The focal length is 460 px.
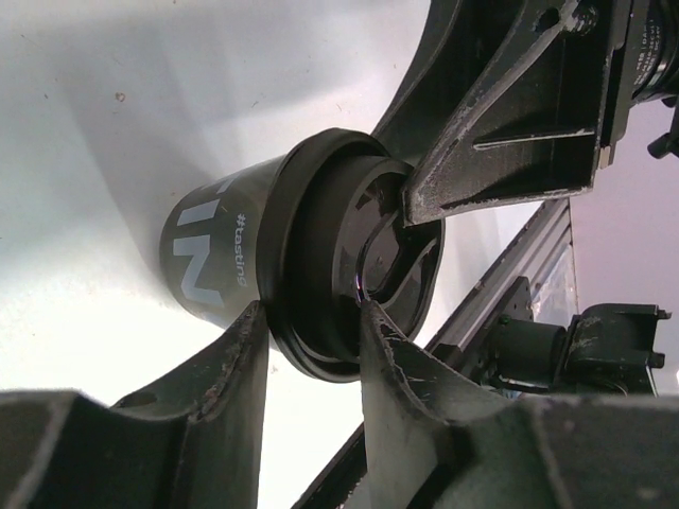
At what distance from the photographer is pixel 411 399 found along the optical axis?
0.071 meters

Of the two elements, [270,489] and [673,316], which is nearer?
[270,489]

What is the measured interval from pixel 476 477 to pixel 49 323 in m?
0.181

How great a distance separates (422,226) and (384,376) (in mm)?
92

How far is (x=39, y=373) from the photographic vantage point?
170 millimetres

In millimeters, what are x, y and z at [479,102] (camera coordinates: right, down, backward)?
(48, -53, -160)

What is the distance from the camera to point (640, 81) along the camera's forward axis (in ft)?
0.659

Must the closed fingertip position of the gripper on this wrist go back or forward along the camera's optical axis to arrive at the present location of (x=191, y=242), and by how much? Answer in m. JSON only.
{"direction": "forward", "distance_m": 0.030}

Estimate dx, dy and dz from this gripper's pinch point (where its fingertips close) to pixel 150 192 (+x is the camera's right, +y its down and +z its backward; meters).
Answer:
(-0.077, -0.046, -0.052)

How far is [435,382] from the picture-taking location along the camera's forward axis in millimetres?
82

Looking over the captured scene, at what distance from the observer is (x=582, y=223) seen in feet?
2.293

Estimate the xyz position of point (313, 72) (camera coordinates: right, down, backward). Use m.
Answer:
(-0.016, -0.111, -0.277)

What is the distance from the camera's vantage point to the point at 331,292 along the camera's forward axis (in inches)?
5.12

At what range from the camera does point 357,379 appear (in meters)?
0.157

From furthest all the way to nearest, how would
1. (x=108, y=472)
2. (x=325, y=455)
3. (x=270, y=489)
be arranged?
1. (x=325, y=455)
2. (x=270, y=489)
3. (x=108, y=472)

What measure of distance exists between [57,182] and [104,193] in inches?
0.71

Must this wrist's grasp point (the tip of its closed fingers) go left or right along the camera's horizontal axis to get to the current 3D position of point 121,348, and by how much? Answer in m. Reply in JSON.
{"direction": "left", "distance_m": 0.087}

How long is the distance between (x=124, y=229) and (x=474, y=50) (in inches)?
6.58

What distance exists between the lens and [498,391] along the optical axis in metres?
0.473

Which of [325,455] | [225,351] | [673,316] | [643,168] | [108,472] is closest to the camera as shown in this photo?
[108,472]

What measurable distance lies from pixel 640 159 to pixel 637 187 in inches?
1.52

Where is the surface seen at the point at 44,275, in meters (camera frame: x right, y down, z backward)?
(-0.114, 0.008, -0.170)

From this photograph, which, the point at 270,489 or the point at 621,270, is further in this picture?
the point at 621,270

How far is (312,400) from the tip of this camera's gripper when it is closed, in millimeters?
159

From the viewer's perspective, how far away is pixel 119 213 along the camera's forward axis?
0.191m
